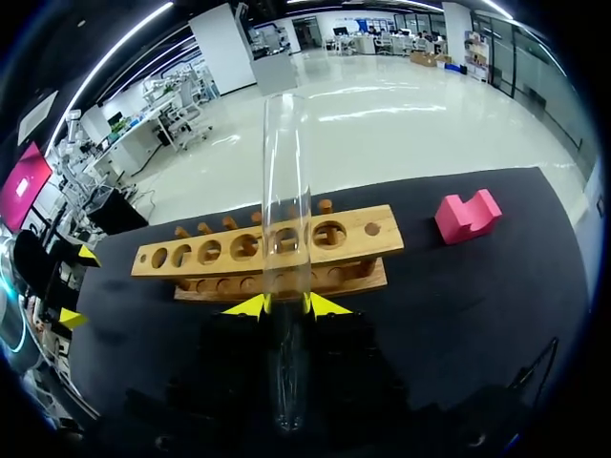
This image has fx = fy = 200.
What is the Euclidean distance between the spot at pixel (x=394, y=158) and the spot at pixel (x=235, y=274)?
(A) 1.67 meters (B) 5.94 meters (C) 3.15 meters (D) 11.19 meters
A
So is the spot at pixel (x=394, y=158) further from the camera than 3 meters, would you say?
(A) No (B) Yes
A
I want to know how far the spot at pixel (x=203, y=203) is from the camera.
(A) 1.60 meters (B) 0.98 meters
A
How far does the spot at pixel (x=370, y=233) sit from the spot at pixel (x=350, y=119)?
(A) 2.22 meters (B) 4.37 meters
A
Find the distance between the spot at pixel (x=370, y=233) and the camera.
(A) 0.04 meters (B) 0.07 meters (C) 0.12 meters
C
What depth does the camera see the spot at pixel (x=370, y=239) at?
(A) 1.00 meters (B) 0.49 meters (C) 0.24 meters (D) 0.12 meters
D
